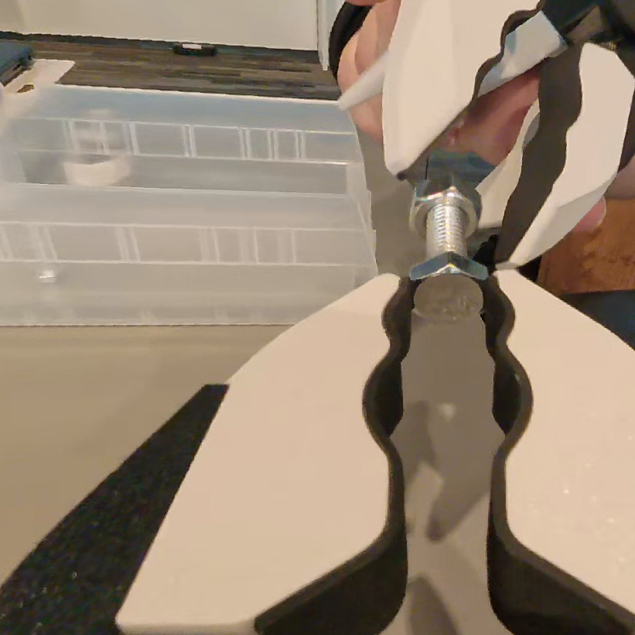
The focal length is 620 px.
Along the camera's viewing axis, the spot at (565,550) is 65 millimetres out.
From the lens, the spot at (554,88) is about 179 millimetres away.
Looking through the camera, the spot at (241,455) is about 86 millimetres away.
The distance of the spot at (118,55) from the spot at (442,534) is about 5104 millimetres.
The camera's distance to the spot at (442,534) comes out to 291 millimetres.
